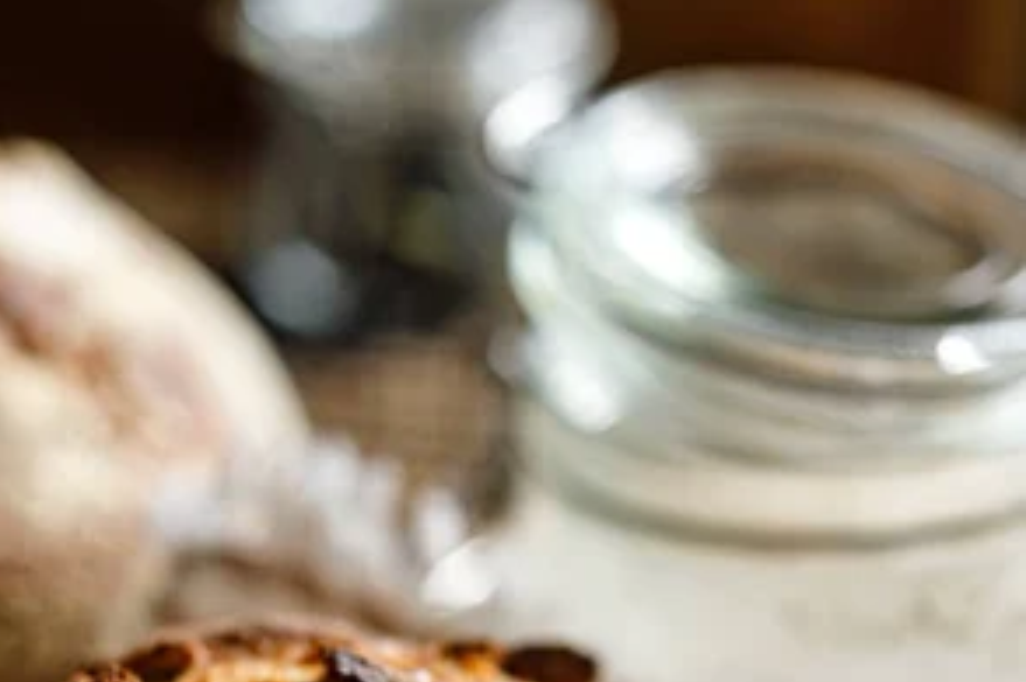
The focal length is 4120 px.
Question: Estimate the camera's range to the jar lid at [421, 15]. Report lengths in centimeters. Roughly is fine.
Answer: around 106 centimetres

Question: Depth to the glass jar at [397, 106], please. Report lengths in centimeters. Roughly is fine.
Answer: around 102 centimetres

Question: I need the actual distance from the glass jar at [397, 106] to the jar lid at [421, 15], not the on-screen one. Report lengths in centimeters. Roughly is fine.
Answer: around 5 centimetres

